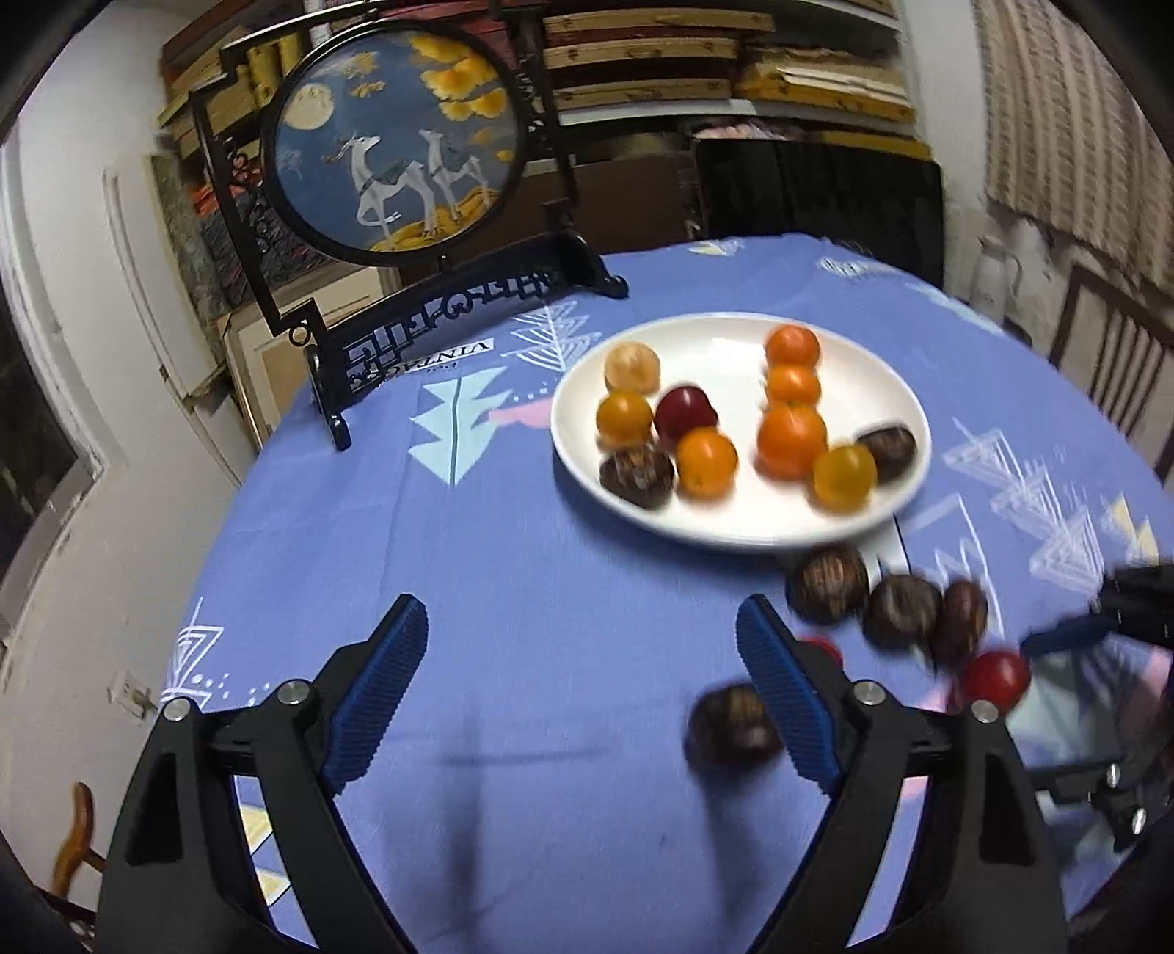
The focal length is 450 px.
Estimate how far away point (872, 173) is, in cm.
92.1
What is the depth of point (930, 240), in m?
1.050
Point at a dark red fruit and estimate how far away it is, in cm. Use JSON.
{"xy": [682, 409], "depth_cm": 26.1}
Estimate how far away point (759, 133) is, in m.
0.963
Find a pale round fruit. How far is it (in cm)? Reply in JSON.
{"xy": [629, 365], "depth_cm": 31.8}
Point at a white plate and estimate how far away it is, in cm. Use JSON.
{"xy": [715, 352], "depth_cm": 35.9}
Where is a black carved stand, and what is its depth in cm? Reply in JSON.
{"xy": [352, 356], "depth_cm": 42.7}
